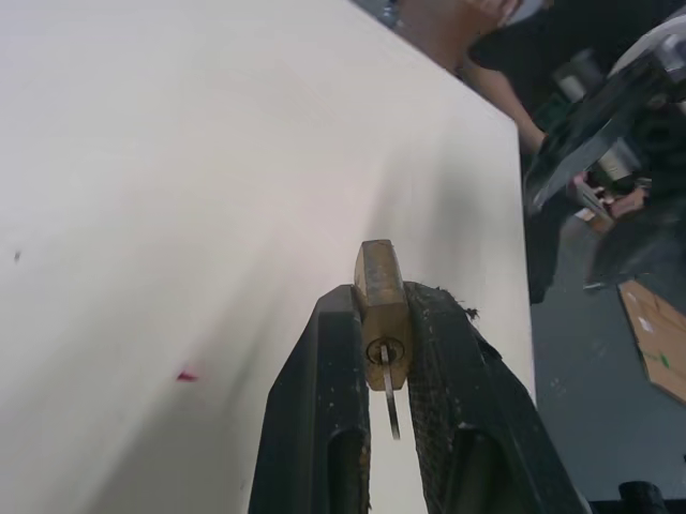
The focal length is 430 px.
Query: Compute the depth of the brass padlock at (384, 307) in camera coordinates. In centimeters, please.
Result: 8.6 cm.
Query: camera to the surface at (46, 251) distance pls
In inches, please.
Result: 5.7 in.
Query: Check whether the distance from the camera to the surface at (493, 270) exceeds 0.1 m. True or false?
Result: True.
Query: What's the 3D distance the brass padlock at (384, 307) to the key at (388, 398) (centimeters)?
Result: 2.5 cm.
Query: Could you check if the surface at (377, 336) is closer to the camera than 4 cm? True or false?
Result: False.
